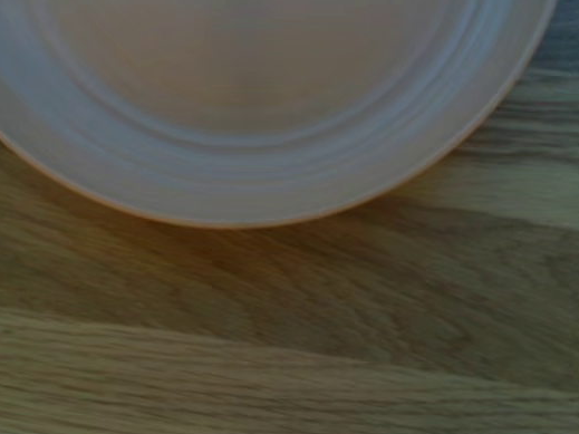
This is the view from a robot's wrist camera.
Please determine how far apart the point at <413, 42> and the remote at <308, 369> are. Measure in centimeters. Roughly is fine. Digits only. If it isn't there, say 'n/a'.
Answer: n/a
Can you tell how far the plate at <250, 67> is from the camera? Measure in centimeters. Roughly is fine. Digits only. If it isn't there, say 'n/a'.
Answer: 20
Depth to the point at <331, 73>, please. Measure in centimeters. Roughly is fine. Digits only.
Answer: 20
